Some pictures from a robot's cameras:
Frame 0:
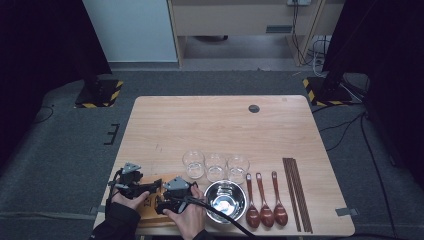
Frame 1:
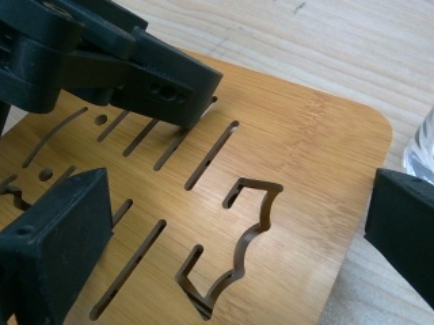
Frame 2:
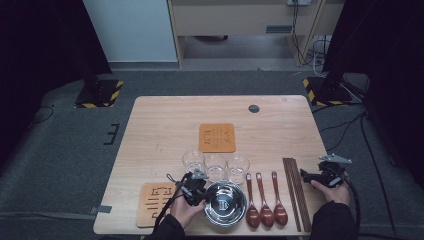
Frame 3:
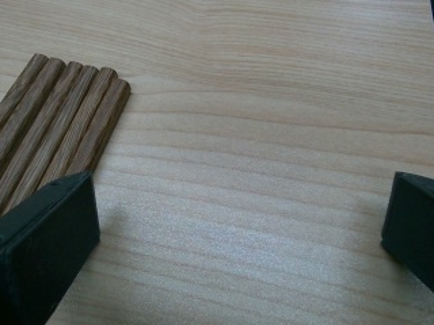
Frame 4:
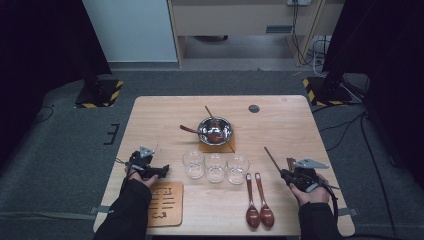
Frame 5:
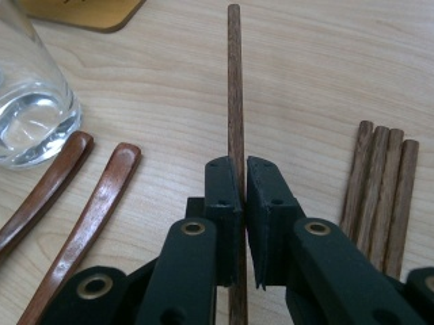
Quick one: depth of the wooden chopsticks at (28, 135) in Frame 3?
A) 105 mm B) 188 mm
A

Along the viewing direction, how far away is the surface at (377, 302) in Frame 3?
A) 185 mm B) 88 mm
B

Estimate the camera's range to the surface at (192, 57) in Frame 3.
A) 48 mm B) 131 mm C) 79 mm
B

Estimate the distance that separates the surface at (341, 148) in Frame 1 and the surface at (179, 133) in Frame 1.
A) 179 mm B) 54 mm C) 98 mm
B

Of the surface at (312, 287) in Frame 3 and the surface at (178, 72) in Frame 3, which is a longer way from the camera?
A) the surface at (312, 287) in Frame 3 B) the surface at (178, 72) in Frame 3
B

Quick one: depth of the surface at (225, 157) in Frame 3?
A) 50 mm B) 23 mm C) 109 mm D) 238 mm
C

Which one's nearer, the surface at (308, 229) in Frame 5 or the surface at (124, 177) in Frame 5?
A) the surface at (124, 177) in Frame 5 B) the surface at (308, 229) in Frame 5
B

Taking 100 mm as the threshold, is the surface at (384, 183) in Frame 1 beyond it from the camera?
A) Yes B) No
B

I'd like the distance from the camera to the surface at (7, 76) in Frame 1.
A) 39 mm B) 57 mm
B

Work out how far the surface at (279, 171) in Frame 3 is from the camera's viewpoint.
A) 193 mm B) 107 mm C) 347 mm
B

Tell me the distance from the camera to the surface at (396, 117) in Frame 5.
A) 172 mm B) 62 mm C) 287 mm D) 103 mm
A

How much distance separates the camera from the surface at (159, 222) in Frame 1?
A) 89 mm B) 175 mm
A

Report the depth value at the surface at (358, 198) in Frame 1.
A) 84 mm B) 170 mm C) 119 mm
A

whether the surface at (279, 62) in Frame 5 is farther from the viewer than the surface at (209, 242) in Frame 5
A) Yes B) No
A

